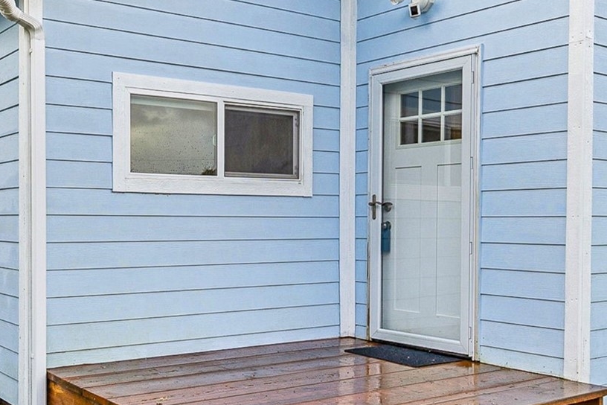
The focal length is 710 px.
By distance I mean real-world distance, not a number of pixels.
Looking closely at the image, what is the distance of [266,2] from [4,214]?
7.02 ft

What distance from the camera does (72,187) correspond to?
3917 mm

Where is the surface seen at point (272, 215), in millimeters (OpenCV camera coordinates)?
(-209, 85, 4723)

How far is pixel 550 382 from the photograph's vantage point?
145 inches

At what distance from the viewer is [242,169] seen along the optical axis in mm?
4600

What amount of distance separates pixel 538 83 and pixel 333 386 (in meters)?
1.96

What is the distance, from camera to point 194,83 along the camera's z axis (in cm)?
437

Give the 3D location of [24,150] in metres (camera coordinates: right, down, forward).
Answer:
(-1.51, -0.28, 3.81)

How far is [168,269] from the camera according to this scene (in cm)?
428

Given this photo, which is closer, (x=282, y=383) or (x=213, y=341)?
(x=282, y=383)

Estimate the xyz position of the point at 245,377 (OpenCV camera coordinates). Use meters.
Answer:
(-0.31, 0.91, 3.71)

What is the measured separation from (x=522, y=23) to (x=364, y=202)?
1584 millimetres

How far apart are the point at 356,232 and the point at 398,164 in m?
0.57

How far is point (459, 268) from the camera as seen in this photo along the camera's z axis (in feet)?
14.3

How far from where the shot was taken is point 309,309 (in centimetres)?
490

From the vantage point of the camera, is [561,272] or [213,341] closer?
[561,272]

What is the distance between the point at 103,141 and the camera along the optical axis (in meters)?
4.02

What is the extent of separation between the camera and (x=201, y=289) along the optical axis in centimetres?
442

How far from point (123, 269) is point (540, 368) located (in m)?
2.37

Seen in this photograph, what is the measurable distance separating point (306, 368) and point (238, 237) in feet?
3.36
